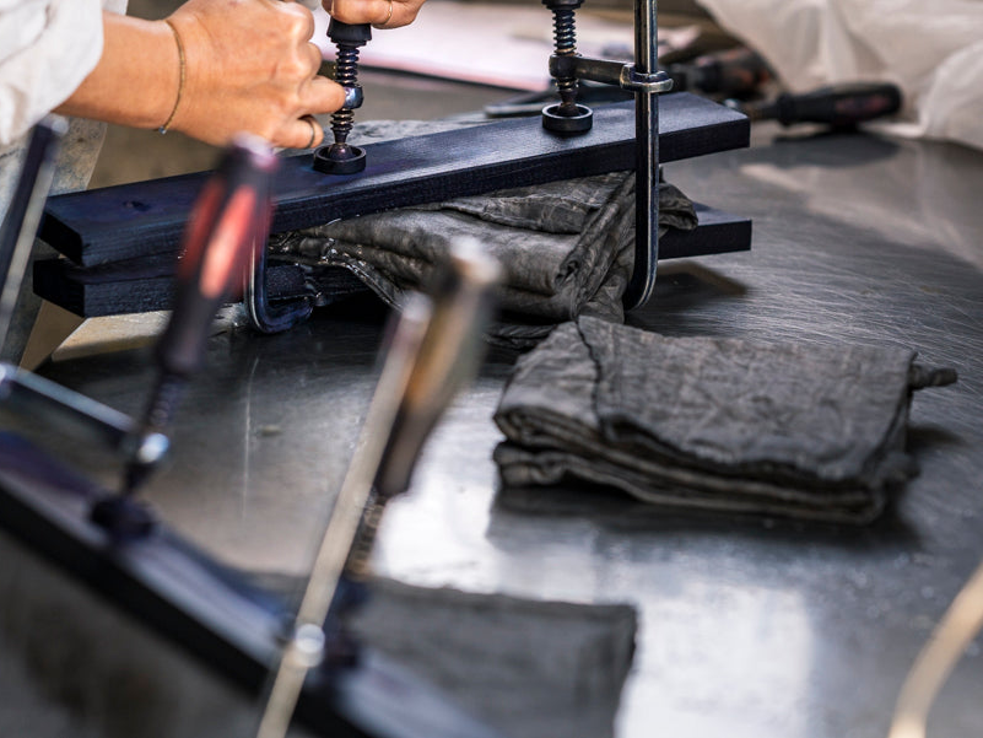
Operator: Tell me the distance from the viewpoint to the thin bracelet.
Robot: Around 109.7 cm
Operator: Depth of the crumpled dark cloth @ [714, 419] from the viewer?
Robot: Around 99.0 cm
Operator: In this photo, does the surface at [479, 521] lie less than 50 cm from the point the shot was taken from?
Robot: Nope
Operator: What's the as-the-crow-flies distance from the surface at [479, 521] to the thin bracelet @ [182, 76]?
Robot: Around 29.4 cm
